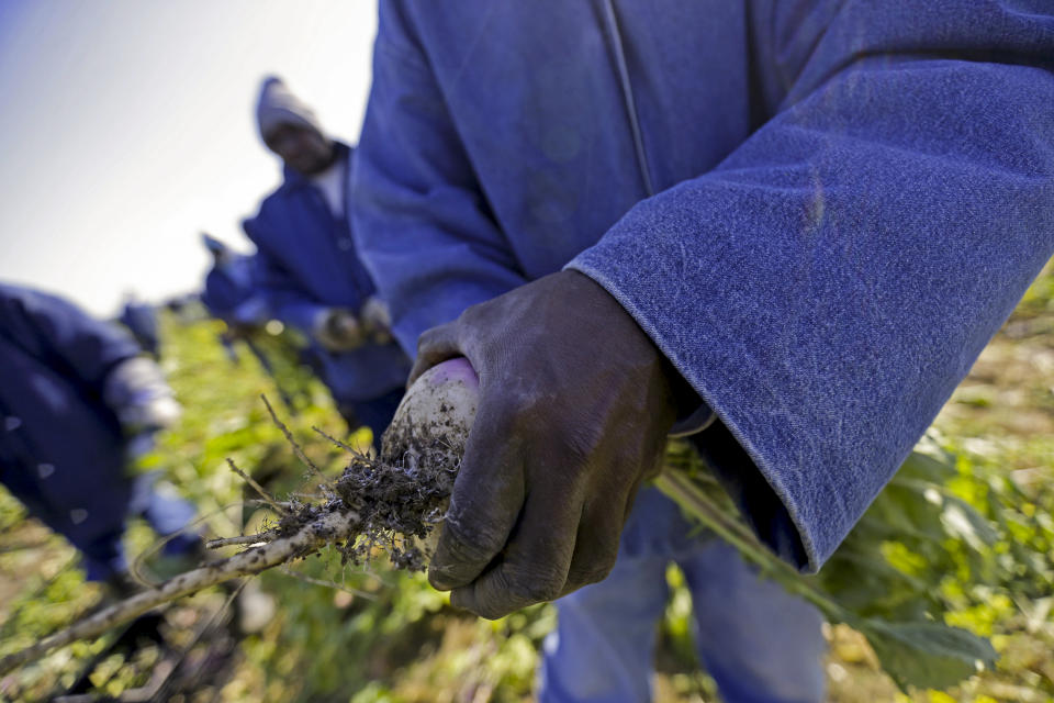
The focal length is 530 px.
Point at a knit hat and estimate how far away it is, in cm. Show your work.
Location: (282, 108)
Endpoints: (260, 96), (324, 133)
Size in the image = √((324 - 260)² + (133 - 96)²) = 74 px
Actual size ≈ 21.0 cm
Distance = focal length · actual size / size in the image = 530 · 21.0 / 74 = 150.4 cm
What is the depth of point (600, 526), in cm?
50.7
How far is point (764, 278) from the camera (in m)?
0.488
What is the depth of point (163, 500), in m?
1.528
